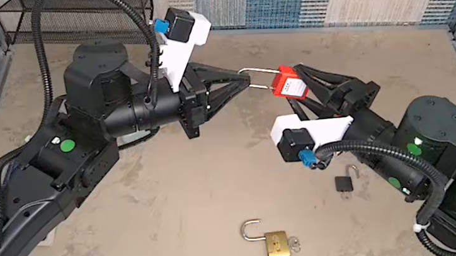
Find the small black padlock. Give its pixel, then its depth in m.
(347, 182), 0.953 m
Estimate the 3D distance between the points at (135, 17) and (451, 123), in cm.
34.5
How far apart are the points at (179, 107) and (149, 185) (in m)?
0.43
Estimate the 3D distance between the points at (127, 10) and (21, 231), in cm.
24.4
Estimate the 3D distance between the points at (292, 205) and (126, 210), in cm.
32.4
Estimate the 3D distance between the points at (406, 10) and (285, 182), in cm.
60.5
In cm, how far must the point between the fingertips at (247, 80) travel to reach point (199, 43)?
10.2
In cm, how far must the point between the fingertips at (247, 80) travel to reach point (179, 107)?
10.4
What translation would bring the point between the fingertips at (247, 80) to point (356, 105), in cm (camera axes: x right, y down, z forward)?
12.3, 2.9, -6.7
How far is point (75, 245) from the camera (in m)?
0.88
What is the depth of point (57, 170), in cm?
49.2
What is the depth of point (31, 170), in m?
0.49
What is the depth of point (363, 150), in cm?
55.9
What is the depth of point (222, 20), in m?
1.26
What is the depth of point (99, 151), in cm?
51.6
